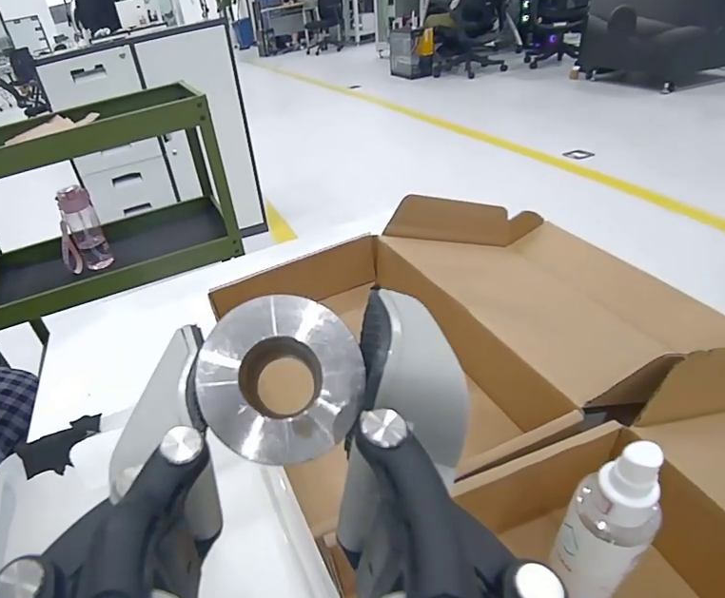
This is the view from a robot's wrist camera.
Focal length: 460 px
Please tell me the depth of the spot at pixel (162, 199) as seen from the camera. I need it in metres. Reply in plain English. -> The distance between the lens and the spot at pixel (162, 199) is 2.102 m.
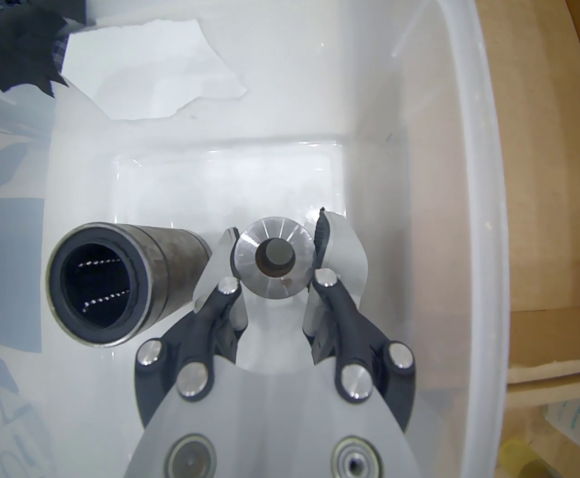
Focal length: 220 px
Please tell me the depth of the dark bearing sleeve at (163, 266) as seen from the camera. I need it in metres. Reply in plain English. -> The distance between the lens and the dark bearing sleeve at (163, 266) is 0.093 m.
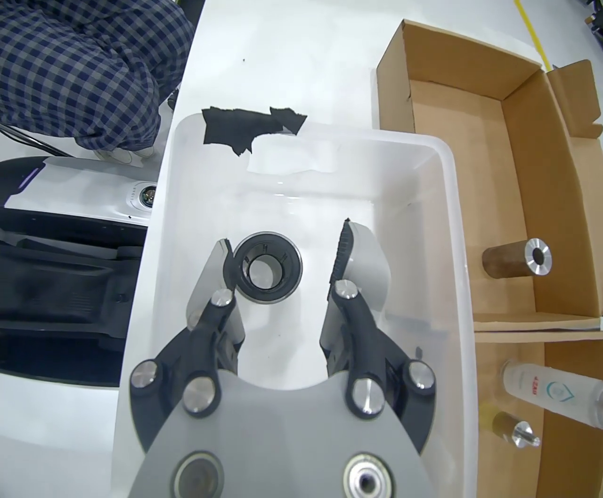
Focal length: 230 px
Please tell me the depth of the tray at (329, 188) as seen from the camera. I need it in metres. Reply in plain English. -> The distance between the lens and the tray at (329, 188) is 0.233 m.
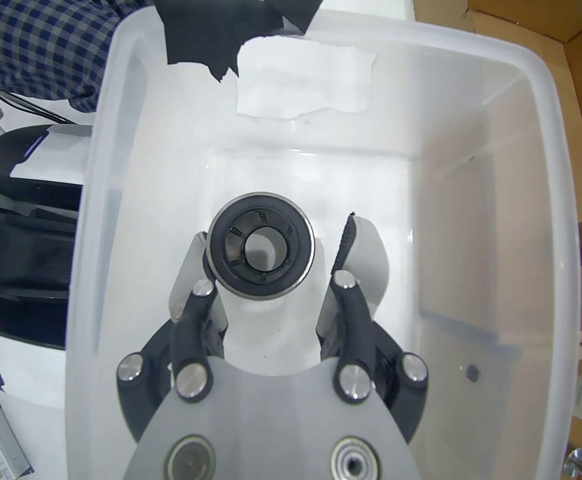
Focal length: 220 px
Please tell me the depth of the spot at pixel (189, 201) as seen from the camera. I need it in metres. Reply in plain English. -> The distance between the lens and the spot at pixel (189, 201) is 0.171 m.
